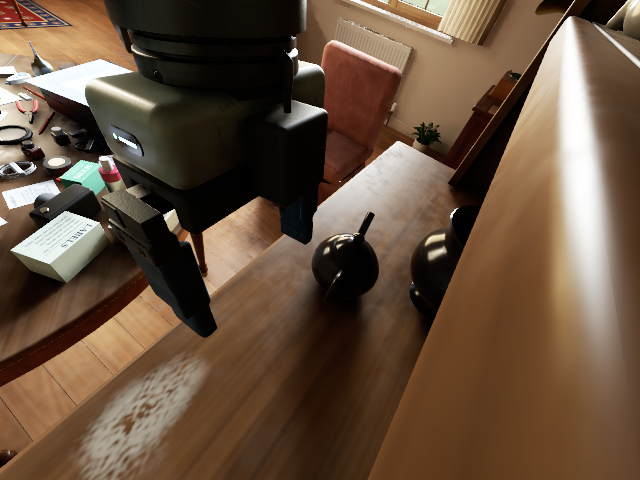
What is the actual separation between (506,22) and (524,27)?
5.26 inches

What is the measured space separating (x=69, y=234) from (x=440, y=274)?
0.701 meters

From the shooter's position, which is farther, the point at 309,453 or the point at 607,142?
the point at 309,453

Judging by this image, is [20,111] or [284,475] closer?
[284,475]

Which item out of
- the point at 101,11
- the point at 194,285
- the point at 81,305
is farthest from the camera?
the point at 101,11

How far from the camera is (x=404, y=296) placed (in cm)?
39.8

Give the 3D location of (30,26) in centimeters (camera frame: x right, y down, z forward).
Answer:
(-292.4, -215.6, 277.0)

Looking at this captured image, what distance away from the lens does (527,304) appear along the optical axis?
27 mm

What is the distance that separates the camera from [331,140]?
168.7cm

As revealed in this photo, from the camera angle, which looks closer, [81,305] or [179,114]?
[179,114]

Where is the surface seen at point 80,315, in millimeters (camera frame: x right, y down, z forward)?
(-468, 148, 536)

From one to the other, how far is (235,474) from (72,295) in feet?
1.772

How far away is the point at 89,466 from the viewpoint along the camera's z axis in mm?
223

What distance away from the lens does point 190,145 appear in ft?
0.303

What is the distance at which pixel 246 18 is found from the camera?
8.3 cm

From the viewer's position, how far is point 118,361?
3.590 feet

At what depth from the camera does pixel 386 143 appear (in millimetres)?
2752

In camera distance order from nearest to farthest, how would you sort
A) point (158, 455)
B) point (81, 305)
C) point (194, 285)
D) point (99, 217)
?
point (194, 285)
point (158, 455)
point (81, 305)
point (99, 217)

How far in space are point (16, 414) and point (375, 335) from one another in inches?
52.66

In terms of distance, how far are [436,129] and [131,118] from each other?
3.149 meters

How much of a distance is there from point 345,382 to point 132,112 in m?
0.309

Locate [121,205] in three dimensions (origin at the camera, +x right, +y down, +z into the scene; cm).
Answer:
(-7.8, -1.4, 10.8)

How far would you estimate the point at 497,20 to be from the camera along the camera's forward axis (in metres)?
2.074
